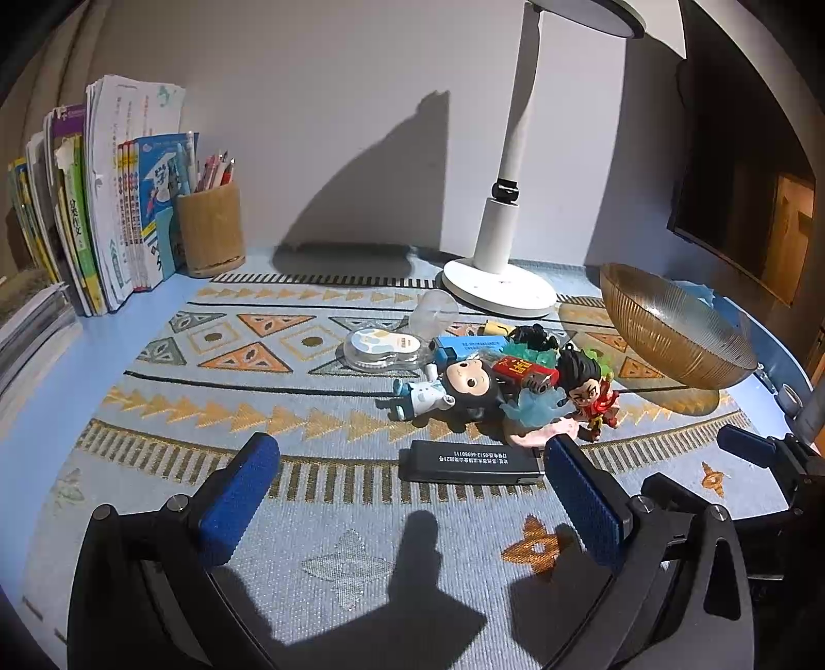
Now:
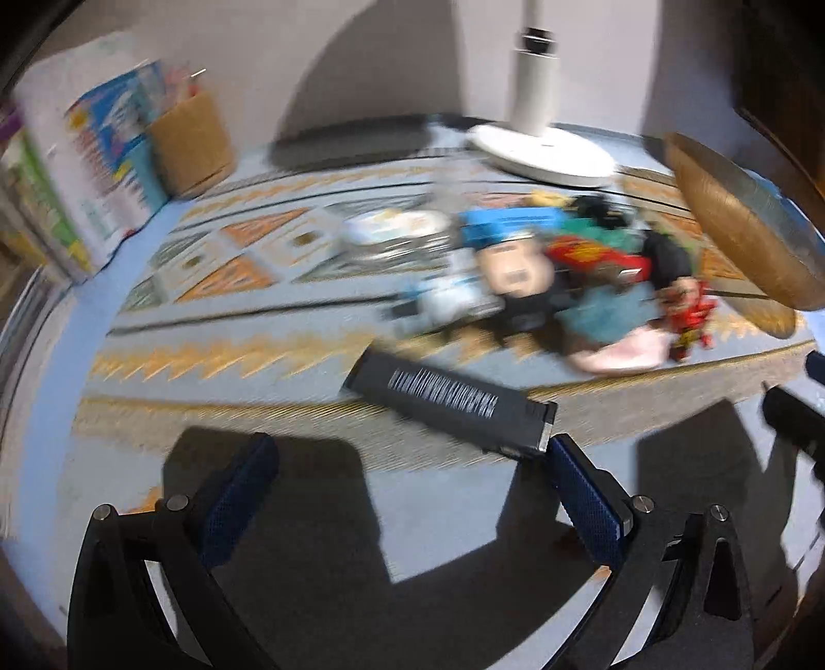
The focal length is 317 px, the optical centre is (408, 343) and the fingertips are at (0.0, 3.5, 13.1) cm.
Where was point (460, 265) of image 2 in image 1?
[430, 375]
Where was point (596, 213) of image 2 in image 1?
[534, 339]
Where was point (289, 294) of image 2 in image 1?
[303, 381]
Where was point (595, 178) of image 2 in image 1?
[539, 309]
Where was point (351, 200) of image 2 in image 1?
[350, 316]
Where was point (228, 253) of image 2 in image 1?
[246, 338]
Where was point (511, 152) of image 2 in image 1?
[474, 288]
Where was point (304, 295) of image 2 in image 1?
[316, 383]
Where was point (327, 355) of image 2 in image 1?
[338, 427]
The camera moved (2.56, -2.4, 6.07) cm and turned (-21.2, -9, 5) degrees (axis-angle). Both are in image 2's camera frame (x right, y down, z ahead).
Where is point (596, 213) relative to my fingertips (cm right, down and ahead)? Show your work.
Match in image 1: (534, 339)
Lens distortion: too large to triangulate
Estimated depth ~ 17.4 cm
Right of the camera ~ 12.7 cm
Down from the camera ~ -8.9 cm
From the fingertips = (right, down, depth) - fingertips = (12.7, -8.9, 17.4) - (0.0, 3.5, 13.1) = (12.7, -12.4, 4.3) cm
Between the fingers? no
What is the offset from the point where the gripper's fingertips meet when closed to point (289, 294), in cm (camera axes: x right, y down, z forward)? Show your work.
Match in image 1: (303, 381)
Lens distortion: small
Corrected for the turn = (303, 381) rotated by (21.2, 9, -5) degrees = (353, 269)
Parallax in x = 353 - 289 = 64 px
Pixels from centre = 353 - 408 = -55 px
Depth = (focal length * move right - pixels from centre * move ahead) / parallax = (317 * 2.56 - (-55) * 6.07) / 64 = (811.52 - (-333.85)) / 64 = 1145.37 / 64 = 17.9 cm
Right of the camera ~ -7.2 cm
Down from the camera ~ -3.0 cm
From the fingertips = (right, down, depth) - fingertips = (-7.2, -3.0, 17.9) - (0.0, 3.5, 13.1) = (-7.2, -6.5, 4.8) cm
Between the fingers? no
